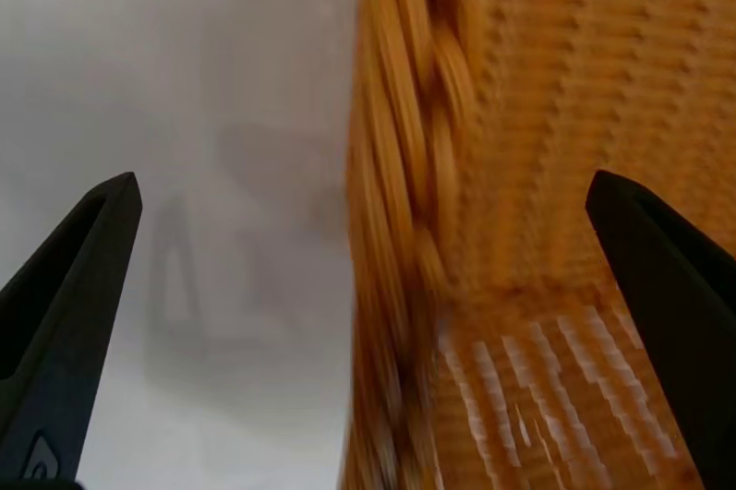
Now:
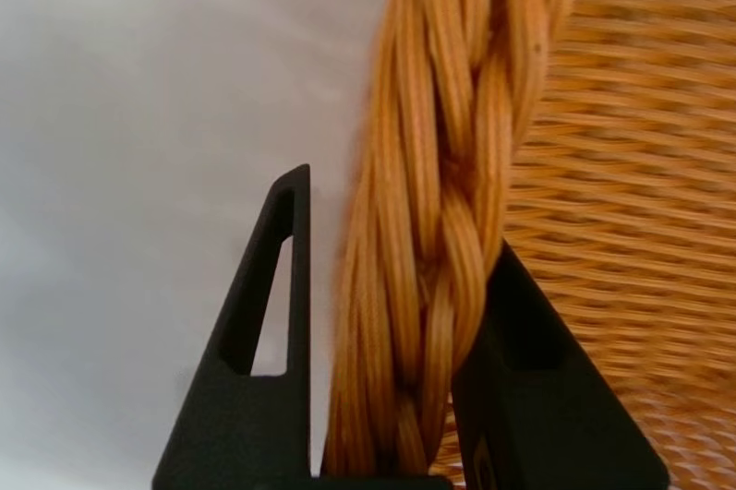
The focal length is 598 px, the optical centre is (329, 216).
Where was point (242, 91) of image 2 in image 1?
[257, 19]
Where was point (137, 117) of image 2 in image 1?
[156, 42]
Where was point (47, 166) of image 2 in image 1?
[71, 89]
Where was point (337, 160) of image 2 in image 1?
[348, 90]
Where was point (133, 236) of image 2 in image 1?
[153, 161]
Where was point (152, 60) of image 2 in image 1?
out of view
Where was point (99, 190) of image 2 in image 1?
[120, 115]
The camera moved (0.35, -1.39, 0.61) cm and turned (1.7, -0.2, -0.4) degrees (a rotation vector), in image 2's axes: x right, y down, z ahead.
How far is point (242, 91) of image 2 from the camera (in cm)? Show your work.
Match in image 1: (257, 19)
Lens distortion: small
With the camera's turn undone = (257, 19) rotated by (-1.7, 0.2, 0.4) degrees = (261, 38)
Parallax in y = 38 - 91 = -53 px
Pixels from centre = 38 - 216 = -178 px
Depth = (focal length * move down - pixels from centre * move ahead) / parallax = (598 * (-1.39) - (-178) * 0.61) / (-53) = (-831.22 - (-108.58)) / (-53) = -722.64 / (-53) = 13.6 cm
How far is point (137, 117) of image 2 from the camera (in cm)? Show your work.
Match in image 1: (156, 42)
Lens distortion: small
With the camera's turn undone = (156, 42) rotated by (-1.7, 0.2, 0.4) degrees = (161, 60)
Parallax in y = 60 - 117 = -57 px
Pixels from centre = 60 - 216 = -156 px
Depth = (focal length * move down - pixels from centre * move ahead) / parallax = (598 * (-1.39) - (-156) * 0.61) / (-57) = (-831.22 - (-95.16)) / (-57) = -736.06 / (-57) = 12.9 cm
